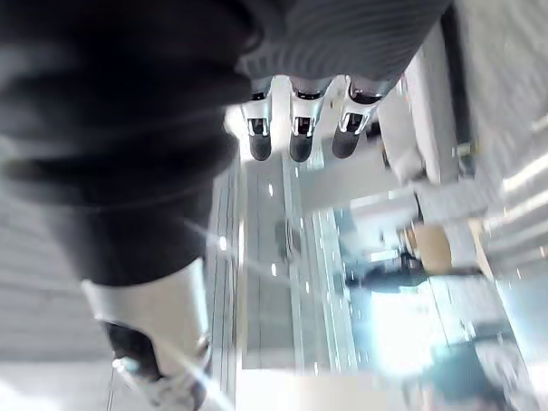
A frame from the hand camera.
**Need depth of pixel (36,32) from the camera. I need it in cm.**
The depth is 3.7 centimeters.

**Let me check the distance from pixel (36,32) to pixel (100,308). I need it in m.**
About 0.060 meters apart.

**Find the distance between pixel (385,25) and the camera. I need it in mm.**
Around 69 millimeters.

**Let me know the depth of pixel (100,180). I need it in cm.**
5.1 centimeters or so.

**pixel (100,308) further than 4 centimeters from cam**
yes

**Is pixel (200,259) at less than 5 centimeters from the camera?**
no

